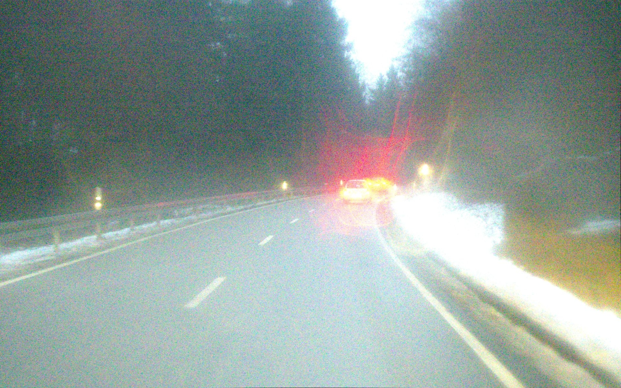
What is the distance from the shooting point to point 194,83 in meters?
58.2

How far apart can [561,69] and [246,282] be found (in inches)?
691

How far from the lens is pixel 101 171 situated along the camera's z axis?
139 feet

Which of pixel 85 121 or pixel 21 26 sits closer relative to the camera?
pixel 21 26

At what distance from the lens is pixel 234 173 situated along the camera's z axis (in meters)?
78.6

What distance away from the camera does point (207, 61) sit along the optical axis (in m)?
57.9

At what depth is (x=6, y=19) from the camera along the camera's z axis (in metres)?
35.1

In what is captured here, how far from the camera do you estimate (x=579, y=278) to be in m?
12.5

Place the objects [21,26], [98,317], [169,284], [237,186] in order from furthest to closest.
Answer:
[237,186], [21,26], [169,284], [98,317]

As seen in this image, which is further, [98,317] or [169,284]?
[169,284]

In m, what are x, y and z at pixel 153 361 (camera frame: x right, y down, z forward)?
(-1.33, 1.47, 9.51)

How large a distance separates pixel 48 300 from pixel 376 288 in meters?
4.54

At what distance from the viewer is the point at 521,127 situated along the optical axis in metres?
43.5

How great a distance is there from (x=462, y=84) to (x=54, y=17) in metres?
16.1

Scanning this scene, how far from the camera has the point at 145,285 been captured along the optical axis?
15759mm

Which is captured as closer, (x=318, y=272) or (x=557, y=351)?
(x=557, y=351)

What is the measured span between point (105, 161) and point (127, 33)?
18.8 ft

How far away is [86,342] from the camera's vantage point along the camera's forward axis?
35.0 feet

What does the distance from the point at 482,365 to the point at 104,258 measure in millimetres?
13227

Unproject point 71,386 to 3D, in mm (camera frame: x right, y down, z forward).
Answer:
(-1781, 1468, 8327)

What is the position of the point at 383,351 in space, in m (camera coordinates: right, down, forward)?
(0.69, 1.47, 10.14)

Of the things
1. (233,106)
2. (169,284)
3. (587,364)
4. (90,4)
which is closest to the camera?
(587,364)

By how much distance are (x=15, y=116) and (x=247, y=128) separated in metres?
42.8
